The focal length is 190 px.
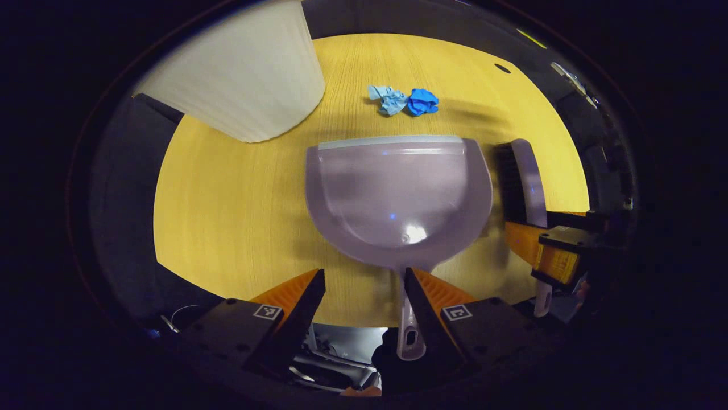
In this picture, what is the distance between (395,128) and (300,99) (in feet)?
0.450

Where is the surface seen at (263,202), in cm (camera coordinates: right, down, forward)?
(-13.8, -0.8, 22.6)

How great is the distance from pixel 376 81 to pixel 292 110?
15.9 cm

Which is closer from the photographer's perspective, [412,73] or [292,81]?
[292,81]

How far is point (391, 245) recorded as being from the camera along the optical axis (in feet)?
0.665

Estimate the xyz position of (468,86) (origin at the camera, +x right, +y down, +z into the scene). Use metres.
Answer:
(0.203, -0.266, 0.230)

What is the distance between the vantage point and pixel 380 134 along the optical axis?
0.226 m

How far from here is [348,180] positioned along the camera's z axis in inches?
8.31

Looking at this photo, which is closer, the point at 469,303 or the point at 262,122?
the point at 469,303

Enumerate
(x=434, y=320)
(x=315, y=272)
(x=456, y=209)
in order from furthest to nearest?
(x=456, y=209), (x=315, y=272), (x=434, y=320)

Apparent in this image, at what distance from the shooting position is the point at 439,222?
0.661 ft

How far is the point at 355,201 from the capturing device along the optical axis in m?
0.211

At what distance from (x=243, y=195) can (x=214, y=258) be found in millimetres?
143

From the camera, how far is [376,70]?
24.2cm

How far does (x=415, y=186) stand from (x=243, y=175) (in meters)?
0.250

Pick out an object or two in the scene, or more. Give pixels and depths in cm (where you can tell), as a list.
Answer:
- dustpan [398, 196]: 20.8 cm
- garbage bin [244, 80]

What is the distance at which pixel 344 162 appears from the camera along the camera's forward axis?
210mm

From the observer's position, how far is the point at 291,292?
0.102 m
